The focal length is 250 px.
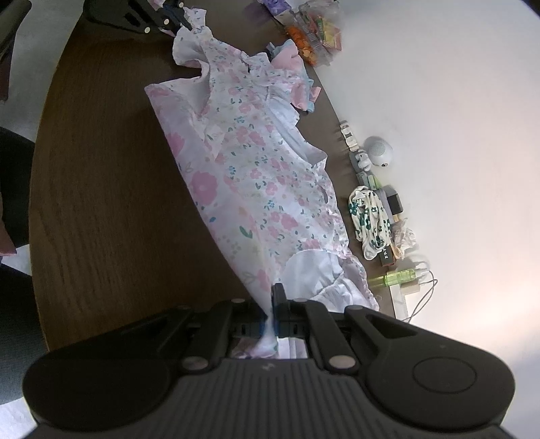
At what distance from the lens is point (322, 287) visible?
12.35 inches

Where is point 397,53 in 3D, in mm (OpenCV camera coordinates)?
(448, -627, 642)

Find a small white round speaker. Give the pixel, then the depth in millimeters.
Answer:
[377,150], 669 millimeters

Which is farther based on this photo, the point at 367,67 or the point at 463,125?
the point at 367,67

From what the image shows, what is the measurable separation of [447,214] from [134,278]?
765 mm

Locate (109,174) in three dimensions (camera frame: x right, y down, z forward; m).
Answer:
(-0.109, -0.039, 0.144)

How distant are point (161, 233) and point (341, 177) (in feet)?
1.561

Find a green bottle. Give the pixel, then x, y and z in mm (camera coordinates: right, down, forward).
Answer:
[399,278], at (349, 126, 609)

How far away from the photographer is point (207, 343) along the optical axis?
64mm

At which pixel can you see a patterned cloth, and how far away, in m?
[369,220], 0.514 m

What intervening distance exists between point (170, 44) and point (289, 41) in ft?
1.060

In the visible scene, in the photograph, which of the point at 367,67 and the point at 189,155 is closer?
the point at 189,155

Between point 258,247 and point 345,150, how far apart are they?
2.198ft

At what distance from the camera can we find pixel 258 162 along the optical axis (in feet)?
0.921

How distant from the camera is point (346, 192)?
55.3 centimetres

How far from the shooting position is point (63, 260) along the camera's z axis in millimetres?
106

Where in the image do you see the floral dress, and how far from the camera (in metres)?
(256,176), 0.271 metres

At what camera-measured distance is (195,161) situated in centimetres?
12.2

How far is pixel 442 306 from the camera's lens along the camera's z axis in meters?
0.608

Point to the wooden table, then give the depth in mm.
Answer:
(101, 202), 135 mm

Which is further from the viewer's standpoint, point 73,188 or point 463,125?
point 463,125

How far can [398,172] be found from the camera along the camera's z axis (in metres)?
0.692
